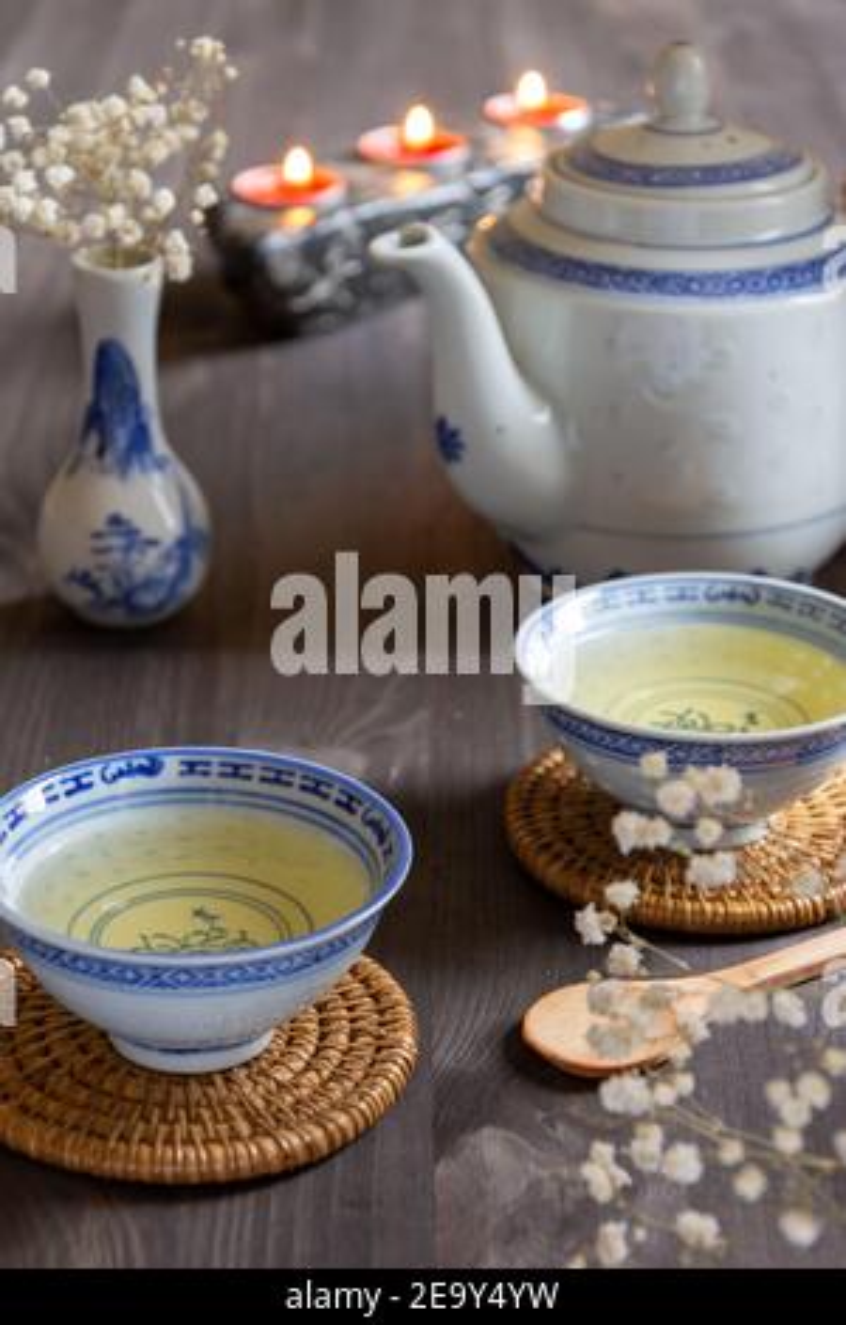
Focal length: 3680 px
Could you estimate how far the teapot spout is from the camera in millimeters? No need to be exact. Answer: About 1192 mm.
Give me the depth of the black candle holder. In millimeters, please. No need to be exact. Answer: About 1410 mm.
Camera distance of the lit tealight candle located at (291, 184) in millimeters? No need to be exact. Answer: About 1415 mm.
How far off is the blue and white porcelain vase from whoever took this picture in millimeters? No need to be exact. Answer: About 1188 mm.
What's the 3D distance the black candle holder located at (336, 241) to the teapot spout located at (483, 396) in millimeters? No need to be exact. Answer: About 237 mm.
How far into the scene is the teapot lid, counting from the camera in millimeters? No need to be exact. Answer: About 1175 mm.
